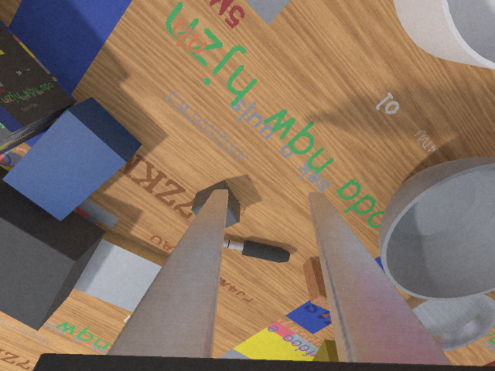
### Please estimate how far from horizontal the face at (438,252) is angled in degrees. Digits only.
55

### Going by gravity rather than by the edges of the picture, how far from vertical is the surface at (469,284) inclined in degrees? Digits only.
15

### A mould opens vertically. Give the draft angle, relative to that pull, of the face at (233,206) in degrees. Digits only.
1

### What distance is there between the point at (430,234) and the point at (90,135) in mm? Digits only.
249

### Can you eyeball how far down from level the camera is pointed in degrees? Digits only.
60

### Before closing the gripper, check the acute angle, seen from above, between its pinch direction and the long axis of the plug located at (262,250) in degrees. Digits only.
14

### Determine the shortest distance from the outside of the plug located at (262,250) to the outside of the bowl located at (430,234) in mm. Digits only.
69

